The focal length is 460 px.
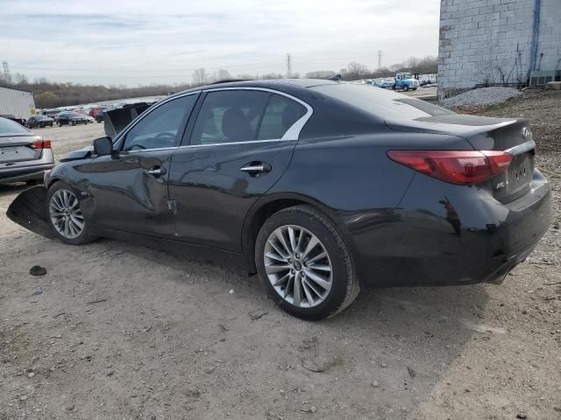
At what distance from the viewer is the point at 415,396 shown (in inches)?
95.5

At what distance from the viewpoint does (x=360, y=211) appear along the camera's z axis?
108 inches

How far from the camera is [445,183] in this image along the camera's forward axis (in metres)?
2.55

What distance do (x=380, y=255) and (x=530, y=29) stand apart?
20.0 meters

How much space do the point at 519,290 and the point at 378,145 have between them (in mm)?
1729

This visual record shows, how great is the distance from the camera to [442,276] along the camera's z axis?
2.65 meters

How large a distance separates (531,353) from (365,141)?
1.59 m

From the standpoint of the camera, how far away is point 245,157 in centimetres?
331

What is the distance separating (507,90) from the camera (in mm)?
18344

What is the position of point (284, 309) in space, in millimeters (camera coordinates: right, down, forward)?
(28, 705, 3287)

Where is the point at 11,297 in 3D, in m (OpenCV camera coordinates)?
(-2.25, 0.73, 3.89)

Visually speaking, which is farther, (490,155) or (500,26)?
(500,26)

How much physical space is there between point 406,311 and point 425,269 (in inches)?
29.4

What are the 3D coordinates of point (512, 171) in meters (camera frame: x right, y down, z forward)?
(1.40, -0.24, 2.80)

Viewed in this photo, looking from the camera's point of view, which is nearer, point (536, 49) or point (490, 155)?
point (490, 155)

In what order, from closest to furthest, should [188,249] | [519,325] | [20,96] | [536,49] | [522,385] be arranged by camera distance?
[522,385] → [519,325] → [188,249] → [536,49] → [20,96]

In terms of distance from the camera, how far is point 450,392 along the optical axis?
2438 millimetres

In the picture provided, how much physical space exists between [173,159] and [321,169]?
1.43 metres

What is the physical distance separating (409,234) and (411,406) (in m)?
0.91

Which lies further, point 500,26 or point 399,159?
point 500,26

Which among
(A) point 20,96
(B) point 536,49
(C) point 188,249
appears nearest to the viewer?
(C) point 188,249

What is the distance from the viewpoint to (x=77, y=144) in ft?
63.7

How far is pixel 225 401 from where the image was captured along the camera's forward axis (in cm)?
248
